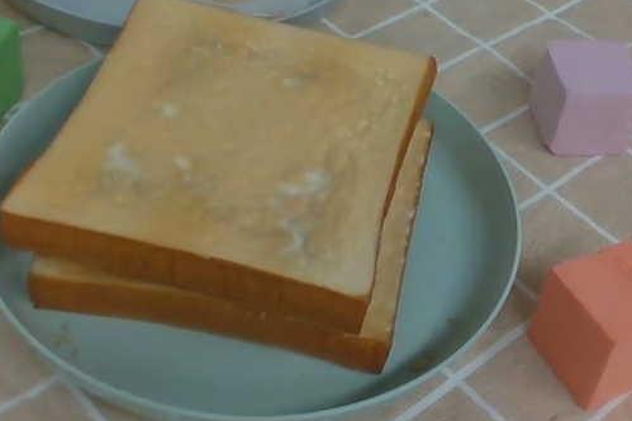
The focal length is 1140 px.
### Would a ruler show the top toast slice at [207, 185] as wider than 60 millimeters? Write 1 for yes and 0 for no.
1

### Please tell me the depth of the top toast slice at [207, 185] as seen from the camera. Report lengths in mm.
The top toast slice at [207, 185] sits 368 millimeters from the camera.

